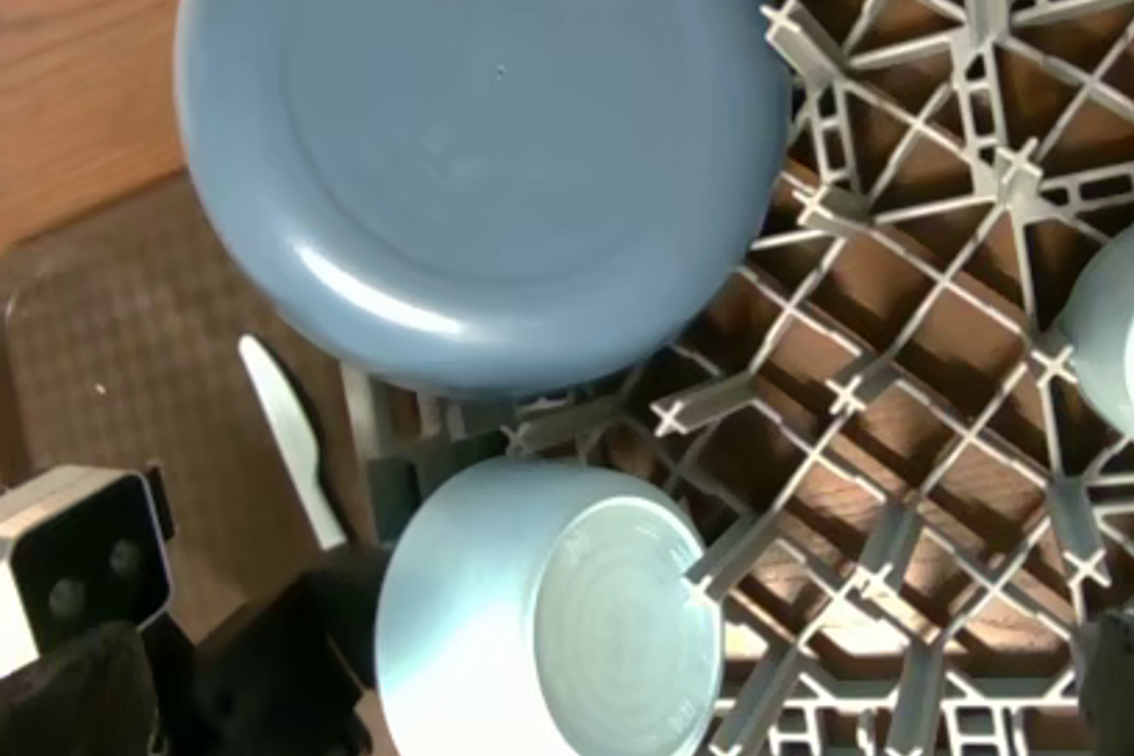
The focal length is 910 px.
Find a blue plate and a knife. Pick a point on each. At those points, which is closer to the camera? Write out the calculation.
Blue plate: pixel (482, 79), depth: about 24.8 cm
Knife: pixel (290, 426), depth: about 43.6 cm
Depths: 24.8 < 43.6
Closer: blue plate
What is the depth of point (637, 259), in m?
0.26
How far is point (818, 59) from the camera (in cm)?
28.9
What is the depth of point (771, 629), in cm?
34.3
